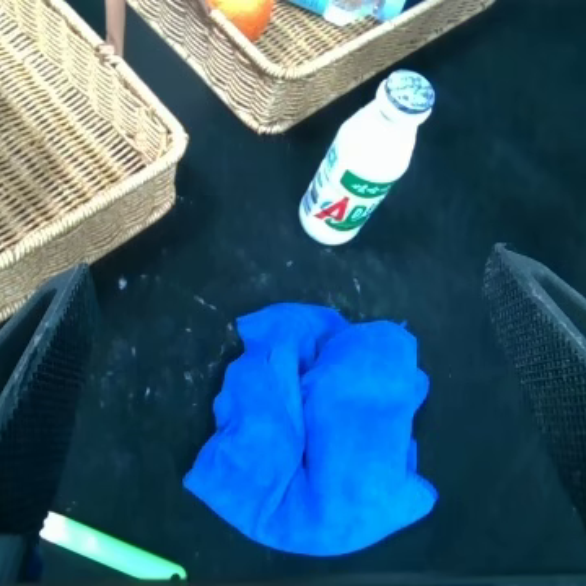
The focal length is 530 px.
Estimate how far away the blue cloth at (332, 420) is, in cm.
32.0
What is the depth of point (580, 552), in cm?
35.7
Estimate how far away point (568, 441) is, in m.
0.091
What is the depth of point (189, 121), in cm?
44.3
